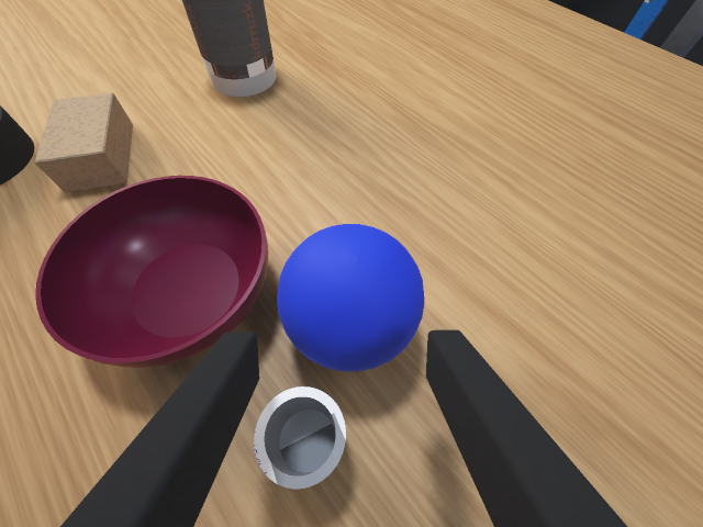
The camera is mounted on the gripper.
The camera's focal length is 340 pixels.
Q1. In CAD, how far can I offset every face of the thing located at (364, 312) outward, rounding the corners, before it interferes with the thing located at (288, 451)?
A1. roughly 1.0 centimetres

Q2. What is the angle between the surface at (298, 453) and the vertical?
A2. roughly 90 degrees

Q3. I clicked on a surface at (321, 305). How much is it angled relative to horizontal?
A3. roughly 37 degrees

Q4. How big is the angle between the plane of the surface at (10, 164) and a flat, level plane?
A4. roughly 88 degrees

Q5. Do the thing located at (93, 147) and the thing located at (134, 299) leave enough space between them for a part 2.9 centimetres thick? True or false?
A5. true

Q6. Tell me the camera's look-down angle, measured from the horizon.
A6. roughly 59 degrees

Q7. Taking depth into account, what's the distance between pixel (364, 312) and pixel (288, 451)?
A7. roughly 7.5 centimetres

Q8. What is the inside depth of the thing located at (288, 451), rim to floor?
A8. roughly 3.0 centimetres

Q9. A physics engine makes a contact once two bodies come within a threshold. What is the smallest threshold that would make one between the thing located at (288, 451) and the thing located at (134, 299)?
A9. roughly 3.8 centimetres

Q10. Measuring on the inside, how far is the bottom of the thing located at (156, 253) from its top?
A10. roughly 3.5 centimetres

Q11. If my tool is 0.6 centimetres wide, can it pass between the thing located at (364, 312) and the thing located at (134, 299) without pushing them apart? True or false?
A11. true

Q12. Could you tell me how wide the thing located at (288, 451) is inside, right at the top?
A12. roughly 2.6 centimetres

